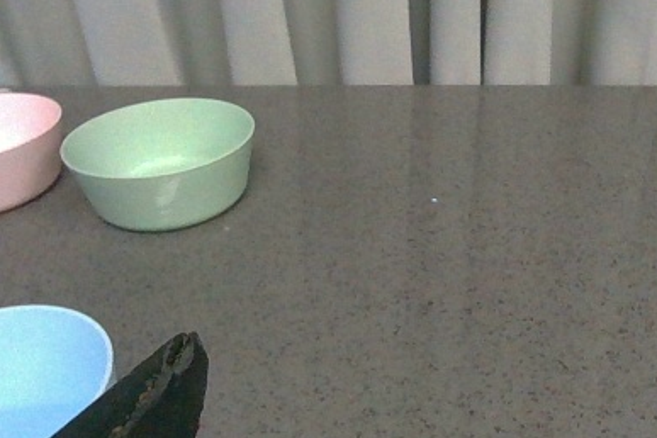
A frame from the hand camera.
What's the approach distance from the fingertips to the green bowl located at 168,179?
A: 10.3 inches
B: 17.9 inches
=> A
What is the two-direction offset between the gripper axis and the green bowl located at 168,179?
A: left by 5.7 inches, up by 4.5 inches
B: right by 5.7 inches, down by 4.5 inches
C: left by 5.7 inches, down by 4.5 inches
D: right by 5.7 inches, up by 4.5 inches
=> C
